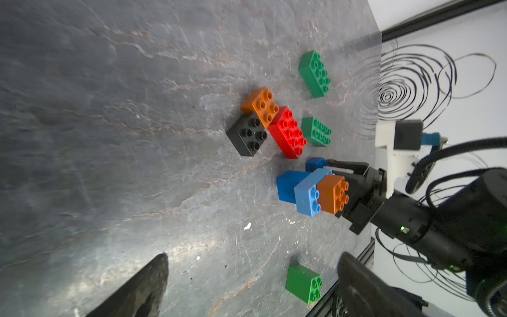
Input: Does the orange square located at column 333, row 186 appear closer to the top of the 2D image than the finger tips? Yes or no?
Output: Yes.
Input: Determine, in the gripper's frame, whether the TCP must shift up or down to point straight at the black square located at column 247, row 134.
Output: It's up in the gripper's frame.
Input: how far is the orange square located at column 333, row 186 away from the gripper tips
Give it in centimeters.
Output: roughly 13.4cm
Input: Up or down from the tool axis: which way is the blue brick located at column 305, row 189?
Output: You'd move down.
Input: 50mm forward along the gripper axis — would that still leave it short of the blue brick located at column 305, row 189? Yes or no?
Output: Yes
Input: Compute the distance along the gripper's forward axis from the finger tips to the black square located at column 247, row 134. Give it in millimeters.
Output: Around 108mm forward.
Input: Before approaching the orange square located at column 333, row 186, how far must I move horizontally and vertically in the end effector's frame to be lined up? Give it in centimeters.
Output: Move the gripper 8.9cm right and 2.3cm down.
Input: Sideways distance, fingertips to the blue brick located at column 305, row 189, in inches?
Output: That's 2.4in right.
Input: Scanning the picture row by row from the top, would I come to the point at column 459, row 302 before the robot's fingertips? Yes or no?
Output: No.
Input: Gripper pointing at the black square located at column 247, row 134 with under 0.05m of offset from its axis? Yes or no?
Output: Yes
